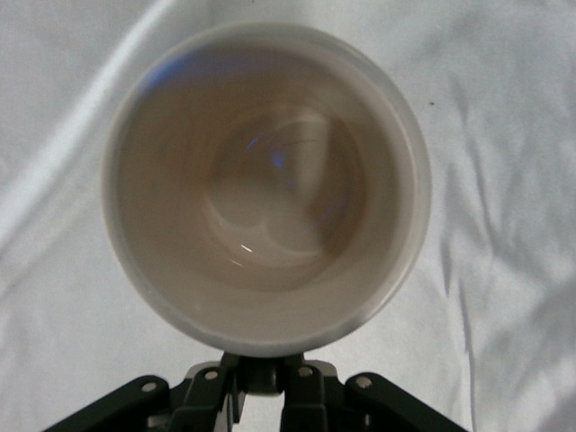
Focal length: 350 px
Q1. what is distance of pixel (x=130, y=127) to the camera
In cm, please.
A1. 10.6cm.

Q2. Compute the depth of pixel (x=533, y=382) in camera coordinates. In cm, please.
A2. 25.2cm.

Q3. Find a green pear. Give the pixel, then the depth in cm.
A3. Green pear not found.

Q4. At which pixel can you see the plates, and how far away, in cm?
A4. Not in this picture.

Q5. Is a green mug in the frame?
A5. No.

Q6. Which lies at a shorter distance from the camera: the empty mug seen at (x=270, y=180) or pixel (x=506, y=408)?
A6. The empty mug seen at (x=270, y=180).

